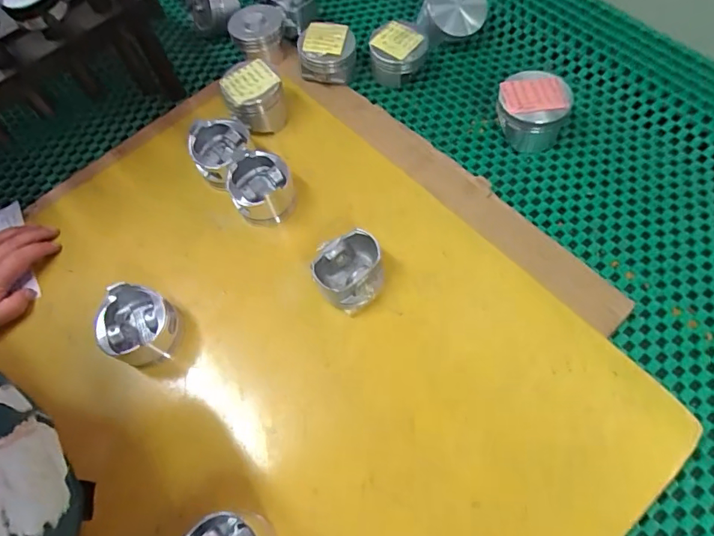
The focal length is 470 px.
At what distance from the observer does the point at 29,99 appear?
0.515 metres

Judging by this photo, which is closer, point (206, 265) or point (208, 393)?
point (208, 393)

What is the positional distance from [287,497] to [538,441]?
9.04 inches

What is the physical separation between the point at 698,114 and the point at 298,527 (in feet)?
2.006

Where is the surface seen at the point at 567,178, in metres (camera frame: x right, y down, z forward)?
(0.243, -0.103, 0.547)

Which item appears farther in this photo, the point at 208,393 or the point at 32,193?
the point at 32,193

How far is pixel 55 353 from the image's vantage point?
495mm

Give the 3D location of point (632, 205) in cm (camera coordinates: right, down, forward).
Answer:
(30.6, -7.0, 53.0)

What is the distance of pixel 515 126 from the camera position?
53.8 cm

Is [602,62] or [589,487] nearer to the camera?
[589,487]

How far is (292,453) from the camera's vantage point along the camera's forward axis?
44.1 cm

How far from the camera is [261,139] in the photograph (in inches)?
23.09

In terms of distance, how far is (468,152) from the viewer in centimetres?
56.9

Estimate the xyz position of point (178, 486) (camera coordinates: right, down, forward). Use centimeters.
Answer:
(-16.3, 20.0, 42.8)

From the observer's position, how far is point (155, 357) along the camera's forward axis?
1.539ft

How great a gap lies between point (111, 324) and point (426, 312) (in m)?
0.312

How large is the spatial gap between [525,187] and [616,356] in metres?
0.205

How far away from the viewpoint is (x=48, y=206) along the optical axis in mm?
585

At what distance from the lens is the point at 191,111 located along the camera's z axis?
62.1 cm

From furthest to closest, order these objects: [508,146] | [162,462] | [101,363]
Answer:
[508,146] → [101,363] → [162,462]

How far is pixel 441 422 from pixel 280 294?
20.8 cm

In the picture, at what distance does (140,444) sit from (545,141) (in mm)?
548

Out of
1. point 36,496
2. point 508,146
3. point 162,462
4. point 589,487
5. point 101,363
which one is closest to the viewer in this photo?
point 36,496
